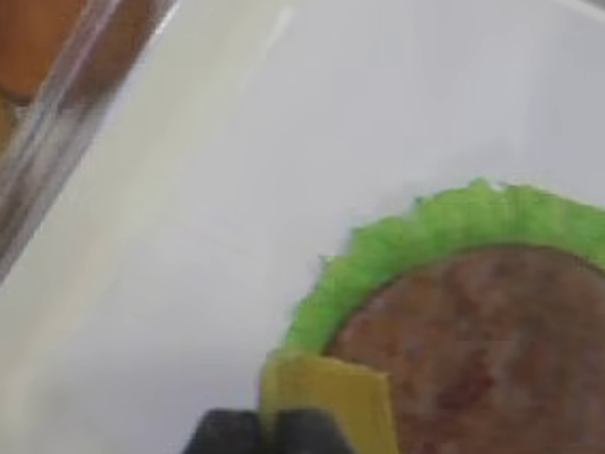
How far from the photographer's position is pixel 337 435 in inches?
4.30

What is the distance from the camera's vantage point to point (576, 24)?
32.1 centimetres

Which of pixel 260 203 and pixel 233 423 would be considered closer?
pixel 233 423

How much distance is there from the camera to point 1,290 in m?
0.363

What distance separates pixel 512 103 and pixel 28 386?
19.7 cm

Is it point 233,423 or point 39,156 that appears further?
point 39,156

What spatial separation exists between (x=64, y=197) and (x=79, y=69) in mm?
45

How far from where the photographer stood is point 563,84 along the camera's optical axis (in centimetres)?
31.8

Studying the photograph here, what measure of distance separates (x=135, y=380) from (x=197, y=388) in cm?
2.5

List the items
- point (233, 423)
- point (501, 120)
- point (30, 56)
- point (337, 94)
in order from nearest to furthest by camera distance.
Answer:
point (233, 423), point (501, 120), point (337, 94), point (30, 56)

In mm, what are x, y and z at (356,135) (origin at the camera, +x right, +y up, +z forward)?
(18, 30, 343)

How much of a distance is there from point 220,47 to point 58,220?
0.083 meters

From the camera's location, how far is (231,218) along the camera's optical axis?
0.356 m

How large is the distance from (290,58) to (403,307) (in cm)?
12.2

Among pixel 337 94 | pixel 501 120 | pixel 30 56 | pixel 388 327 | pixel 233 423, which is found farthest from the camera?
pixel 30 56

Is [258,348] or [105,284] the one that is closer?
[258,348]

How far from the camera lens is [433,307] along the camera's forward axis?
27.2 cm

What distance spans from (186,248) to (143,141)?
42mm

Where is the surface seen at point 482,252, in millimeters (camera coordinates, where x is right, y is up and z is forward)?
(47, -7, 272)

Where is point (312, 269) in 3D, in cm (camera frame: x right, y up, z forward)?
(0.3, -1.4, 33.7)

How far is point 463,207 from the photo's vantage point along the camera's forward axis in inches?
11.69

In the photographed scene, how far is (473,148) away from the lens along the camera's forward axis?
32.5cm

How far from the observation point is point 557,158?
31.3 cm
